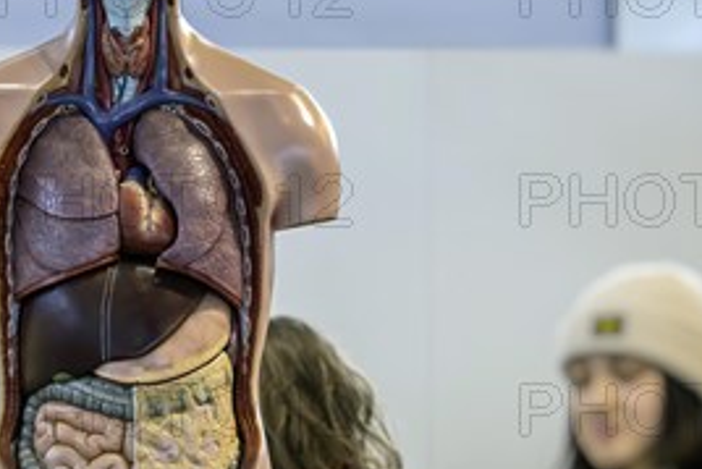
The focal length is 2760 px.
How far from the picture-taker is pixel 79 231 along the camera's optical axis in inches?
89.4

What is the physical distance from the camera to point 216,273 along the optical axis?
229cm

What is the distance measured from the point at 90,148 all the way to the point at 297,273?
0.83m

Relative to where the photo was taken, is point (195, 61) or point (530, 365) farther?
point (530, 365)

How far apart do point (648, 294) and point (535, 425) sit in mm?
193

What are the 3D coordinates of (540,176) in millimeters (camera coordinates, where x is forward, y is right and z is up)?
(3185, 218, 66)

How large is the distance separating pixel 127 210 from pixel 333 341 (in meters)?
0.82

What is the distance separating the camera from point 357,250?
10.2ft

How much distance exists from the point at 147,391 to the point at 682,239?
3.64ft

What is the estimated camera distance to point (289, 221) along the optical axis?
233 cm

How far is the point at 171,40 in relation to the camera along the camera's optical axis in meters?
2.32

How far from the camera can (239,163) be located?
2.32 meters

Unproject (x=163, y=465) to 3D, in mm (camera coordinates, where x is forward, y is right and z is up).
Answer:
(2251, -153, -189)

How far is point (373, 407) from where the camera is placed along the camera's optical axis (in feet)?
10.00

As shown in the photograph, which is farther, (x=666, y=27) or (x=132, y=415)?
(x=666, y=27)

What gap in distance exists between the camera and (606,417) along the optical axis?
9.41 ft

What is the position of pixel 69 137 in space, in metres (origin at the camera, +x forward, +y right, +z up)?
(2.29, -0.23, 0.08)

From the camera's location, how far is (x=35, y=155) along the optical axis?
2.29 metres

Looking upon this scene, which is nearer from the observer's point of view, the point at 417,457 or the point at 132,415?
the point at 132,415

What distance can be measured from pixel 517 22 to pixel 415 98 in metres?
0.17

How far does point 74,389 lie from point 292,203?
243 millimetres
